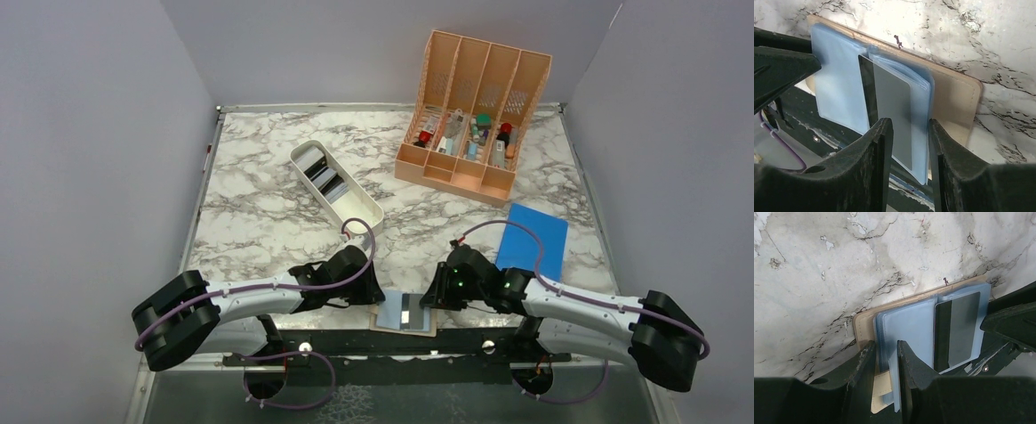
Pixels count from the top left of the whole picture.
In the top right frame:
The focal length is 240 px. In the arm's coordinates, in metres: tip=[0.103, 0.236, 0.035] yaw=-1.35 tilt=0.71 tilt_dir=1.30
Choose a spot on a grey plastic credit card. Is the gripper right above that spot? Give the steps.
Grey plastic credit card: pixel (892, 92)
Where the gripper would land: (917, 117)
Error right in the picture ≈ -0.022 m
Error up in the picture ≈ 0.010 m
Picture right, in the arm's axes = (cos(yaw), sin(yaw)) = (cos(-1.35), sin(-1.35)) = (0.219, -0.976)
Picture up, in the arm's axes = (-sin(yaw), cos(yaw)) = (0.976, 0.219)
Move = error right × picture right + error up × picture up = -0.022 × (0.219, -0.976) + 0.010 × (0.976, 0.219) = (0.005, 0.024) m
Goal = tip + move = (0.103, 0.236) + (0.005, 0.024) = (0.108, 0.260) m
Distance to move = √(0.005² + 0.024²) = 0.025 m
Lined up (within 0.02 m)? 0.025 ≥ 0.02, so no
